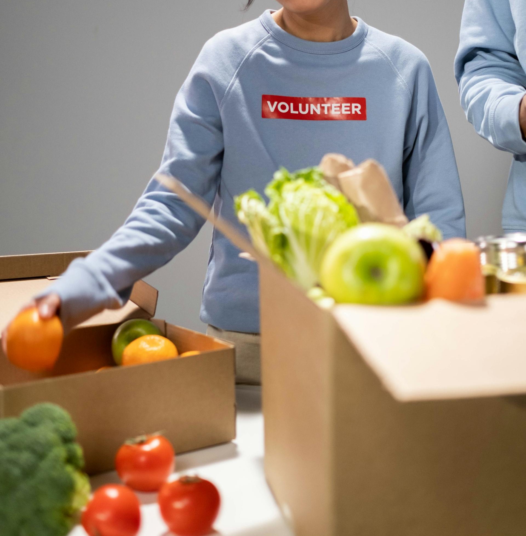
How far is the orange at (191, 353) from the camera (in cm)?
88.5
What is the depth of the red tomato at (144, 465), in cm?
74.7
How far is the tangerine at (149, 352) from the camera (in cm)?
89.7
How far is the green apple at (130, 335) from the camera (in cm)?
102.1
